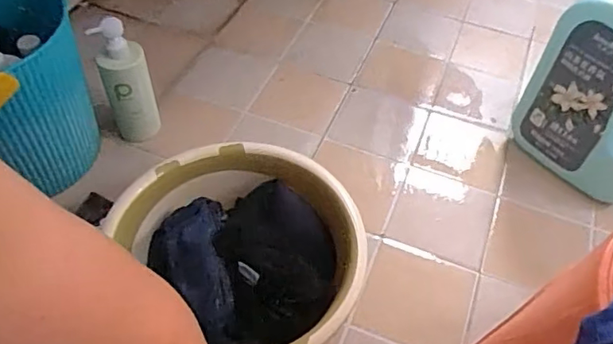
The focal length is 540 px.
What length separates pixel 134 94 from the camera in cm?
82.2

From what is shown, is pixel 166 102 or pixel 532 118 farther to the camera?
pixel 166 102

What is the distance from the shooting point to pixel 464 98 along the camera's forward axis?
1009 mm

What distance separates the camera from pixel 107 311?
283mm

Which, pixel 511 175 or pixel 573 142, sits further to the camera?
pixel 511 175

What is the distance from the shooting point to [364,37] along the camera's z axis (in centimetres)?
109.8

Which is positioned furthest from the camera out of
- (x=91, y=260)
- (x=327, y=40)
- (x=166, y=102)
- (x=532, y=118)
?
(x=327, y=40)

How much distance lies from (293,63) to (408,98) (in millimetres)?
228

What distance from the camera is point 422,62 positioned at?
1068 mm

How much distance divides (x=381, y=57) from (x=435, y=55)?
0.395 ft

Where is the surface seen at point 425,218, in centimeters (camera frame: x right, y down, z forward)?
(18.9, 7.3, 85.1)

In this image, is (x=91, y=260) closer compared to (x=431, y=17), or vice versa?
(x=91, y=260)

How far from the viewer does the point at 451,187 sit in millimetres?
891

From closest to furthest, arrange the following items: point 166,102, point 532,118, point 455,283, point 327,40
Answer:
point 455,283
point 532,118
point 166,102
point 327,40

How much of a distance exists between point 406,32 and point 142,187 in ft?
2.19

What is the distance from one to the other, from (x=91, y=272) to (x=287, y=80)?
0.75 m

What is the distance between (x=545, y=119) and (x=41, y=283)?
31.13 inches

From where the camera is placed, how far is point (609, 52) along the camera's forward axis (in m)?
0.73

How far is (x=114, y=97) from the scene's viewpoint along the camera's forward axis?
2.699ft

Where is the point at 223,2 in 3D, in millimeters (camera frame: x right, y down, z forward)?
(-180, -369, 1174)

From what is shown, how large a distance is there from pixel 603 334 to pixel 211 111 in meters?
0.75

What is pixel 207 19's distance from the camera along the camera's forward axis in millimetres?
1130

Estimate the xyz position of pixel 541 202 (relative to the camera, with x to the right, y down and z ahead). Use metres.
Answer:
(0.383, 0.051, 0.875)
